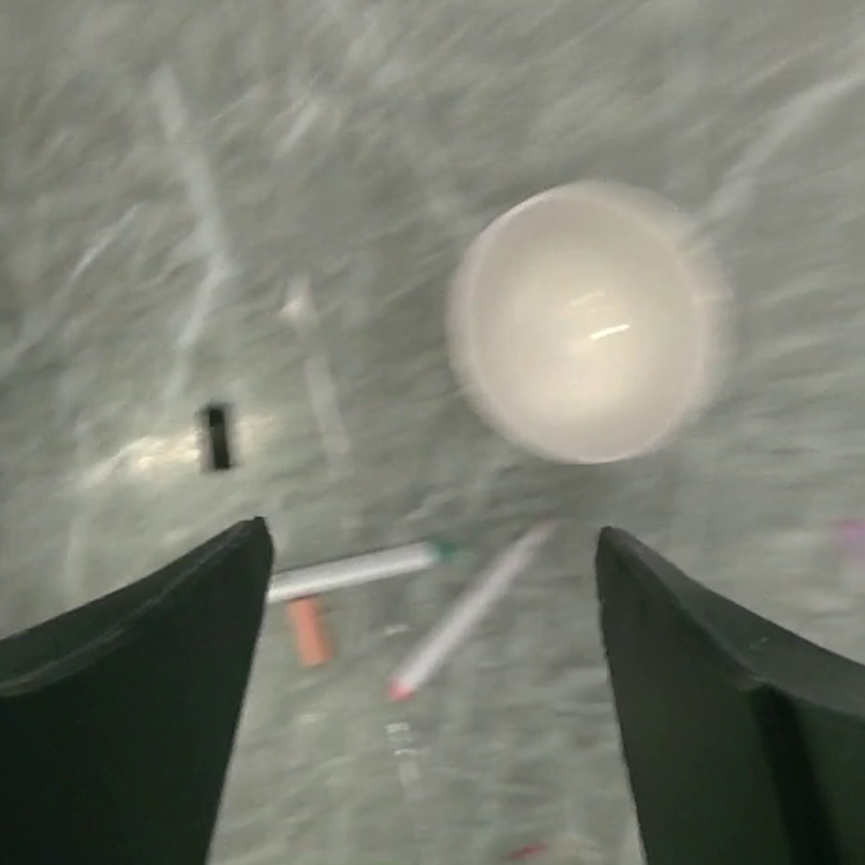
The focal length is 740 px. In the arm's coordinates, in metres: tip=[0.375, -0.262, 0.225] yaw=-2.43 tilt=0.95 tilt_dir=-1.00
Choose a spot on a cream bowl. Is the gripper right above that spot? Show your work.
Cream bowl: at (586, 324)
Where the gripper would land: (369, 513)
Error right in the image ≈ 0.103 m
Error up in the image ≈ 0.093 m
Image right, in the arm's axes = (cos(yaw), sin(yaw)) = (cos(-2.43), sin(-2.43)) = (-0.757, -0.653)
Image up, in the arm's axes = (-sin(yaw), cos(yaw)) = (0.653, -0.757)
Move = error right · image right + error up · image up = 0.103 · (-0.757, -0.653) + 0.093 · (0.653, -0.757) = (-0.017, -0.138) m
Target = tip + move = (0.375, -0.262) + (-0.017, -0.138) = (0.358, -0.400) m
Distance to move = √((-0.017)² + (-0.138)²) = 0.139 m
Lined up (within 0.02 m)? 0.139 ≥ 0.02, so no
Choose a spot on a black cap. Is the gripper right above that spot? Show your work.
Black cap: at (216, 437)
Where the gripper would land: (369, 513)
Error right in the image ≈ -0.074 m
Error up in the image ≈ 0.036 m
Image right, in the arm's axes = (cos(yaw), sin(yaw)) = (cos(-2.43), sin(-2.43)) = (-0.757, -0.653)
Image up, in the arm's axes = (-sin(yaw), cos(yaw)) = (0.653, -0.757)
Move = error right · image right + error up · image up = -0.074 · (-0.757, -0.653) + 0.036 · (0.653, -0.757) = (0.080, 0.021) m
Target = tip + move = (0.375, -0.262) + (0.080, 0.021) = (0.455, -0.241) m
Distance to move = √(0.080² + 0.021²) = 0.083 m
Lined up (within 0.02 m)? 0.083 ≥ 0.02, so no
